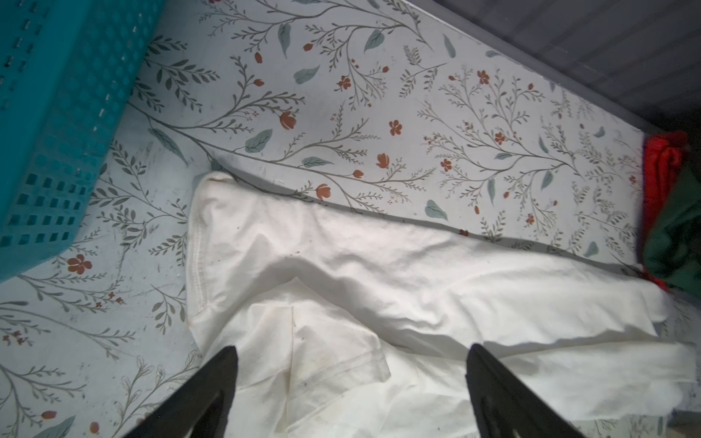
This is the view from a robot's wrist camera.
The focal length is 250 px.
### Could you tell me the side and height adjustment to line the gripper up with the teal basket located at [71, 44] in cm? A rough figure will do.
13 centimetres left, then 11 centimetres up

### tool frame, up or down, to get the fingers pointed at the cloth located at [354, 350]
down

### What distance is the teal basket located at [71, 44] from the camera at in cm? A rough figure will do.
12 centimetres

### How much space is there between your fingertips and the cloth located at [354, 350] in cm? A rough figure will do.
14 centimetres

